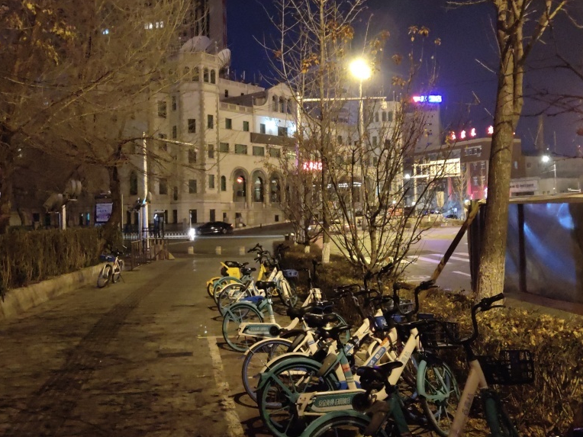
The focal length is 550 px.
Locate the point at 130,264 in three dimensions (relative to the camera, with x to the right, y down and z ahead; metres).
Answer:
(-6.65, 1.88, 22.53)

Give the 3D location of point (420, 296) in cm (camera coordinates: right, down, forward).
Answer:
(188, 113, 800)

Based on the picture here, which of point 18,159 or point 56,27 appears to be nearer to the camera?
point 56,27

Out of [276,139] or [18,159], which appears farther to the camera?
[276,139]

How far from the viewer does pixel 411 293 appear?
863 centimetres

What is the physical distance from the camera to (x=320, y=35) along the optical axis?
12.1m

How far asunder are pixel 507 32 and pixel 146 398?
5.90m

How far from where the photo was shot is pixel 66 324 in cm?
990

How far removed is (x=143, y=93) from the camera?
16.6m

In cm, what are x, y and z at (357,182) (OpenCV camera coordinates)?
(152, -83, 1251)

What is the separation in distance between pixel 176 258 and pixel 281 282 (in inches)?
698

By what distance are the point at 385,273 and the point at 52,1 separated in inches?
342

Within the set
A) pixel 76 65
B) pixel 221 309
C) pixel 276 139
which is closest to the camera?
pixel 221 309

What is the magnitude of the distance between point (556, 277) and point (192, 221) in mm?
55735

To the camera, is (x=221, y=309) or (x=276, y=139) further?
(x=276, y=139)

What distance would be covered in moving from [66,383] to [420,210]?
5.81 metres

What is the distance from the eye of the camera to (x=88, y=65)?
1221 centimetres

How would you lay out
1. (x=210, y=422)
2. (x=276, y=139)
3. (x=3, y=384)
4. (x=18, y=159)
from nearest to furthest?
(x=210, y=422) < (x=3, y=384) < (x=18, y=159) < (x=276, y=139)

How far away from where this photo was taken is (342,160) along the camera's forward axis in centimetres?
1030

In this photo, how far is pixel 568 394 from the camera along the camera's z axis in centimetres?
452

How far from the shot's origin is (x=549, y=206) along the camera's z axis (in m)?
7.76

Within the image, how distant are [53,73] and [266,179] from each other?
5238 centimetres

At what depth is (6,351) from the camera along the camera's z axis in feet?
25.5
